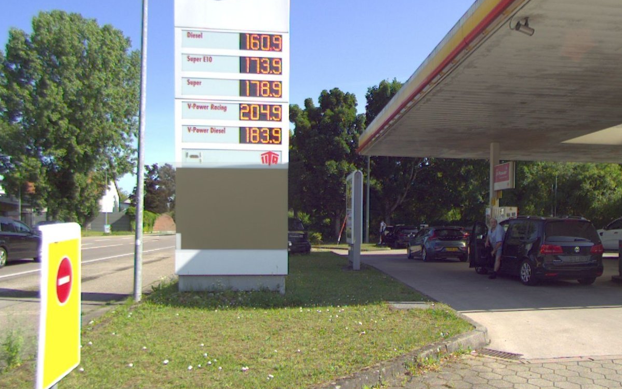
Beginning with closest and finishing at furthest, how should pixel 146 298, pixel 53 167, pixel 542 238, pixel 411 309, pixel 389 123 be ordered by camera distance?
pixel 411 309
pixel 146 298
pixel 542 238
pixel 389 123
pixel 53 167

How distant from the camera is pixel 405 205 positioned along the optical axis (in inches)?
1857

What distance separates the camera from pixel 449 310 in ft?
22.1

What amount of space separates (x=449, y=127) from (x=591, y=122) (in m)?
5.13

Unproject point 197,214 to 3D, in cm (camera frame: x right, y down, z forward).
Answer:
(-203, 35, 945)

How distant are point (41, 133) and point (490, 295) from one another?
6428 centimetres

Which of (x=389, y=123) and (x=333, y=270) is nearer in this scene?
(x=333, y=270)

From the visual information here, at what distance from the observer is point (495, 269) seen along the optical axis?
42.4 ft

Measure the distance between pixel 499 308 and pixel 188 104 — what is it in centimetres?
631

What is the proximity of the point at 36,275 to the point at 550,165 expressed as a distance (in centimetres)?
3716

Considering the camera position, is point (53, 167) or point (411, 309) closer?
point (411, 309)

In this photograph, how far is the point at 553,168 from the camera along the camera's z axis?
34588mm

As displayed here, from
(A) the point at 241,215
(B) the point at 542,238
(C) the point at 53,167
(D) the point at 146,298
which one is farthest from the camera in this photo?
(C) the point at 53,167

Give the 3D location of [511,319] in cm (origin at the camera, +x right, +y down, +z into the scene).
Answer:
(283, 168, 688)

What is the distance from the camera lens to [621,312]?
23.2 ft

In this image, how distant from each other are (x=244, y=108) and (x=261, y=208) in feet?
5.73

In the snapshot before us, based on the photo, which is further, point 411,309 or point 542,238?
point 542,238

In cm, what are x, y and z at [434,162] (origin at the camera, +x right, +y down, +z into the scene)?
(993, -247, 4045)

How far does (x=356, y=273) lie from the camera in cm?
1115

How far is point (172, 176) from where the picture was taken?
30.9 ft

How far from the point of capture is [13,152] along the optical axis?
65.5 metres

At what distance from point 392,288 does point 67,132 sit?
60238mm

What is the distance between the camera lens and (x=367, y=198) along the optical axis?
42.6 m
